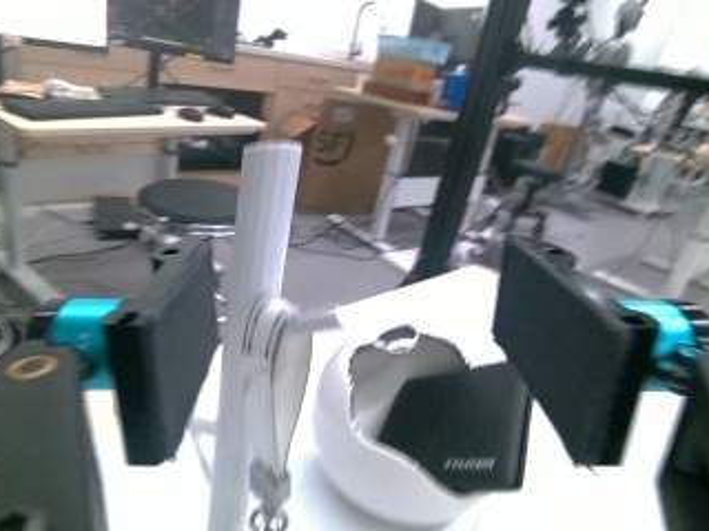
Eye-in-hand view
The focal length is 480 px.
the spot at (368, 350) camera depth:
0.32 m.
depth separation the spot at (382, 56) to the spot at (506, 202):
1.29 m.
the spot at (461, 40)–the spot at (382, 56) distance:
0.38 m.
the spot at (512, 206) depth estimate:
3.44 m.
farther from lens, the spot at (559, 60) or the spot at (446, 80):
The spot at (446, 80).
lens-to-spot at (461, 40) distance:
2.31 m.
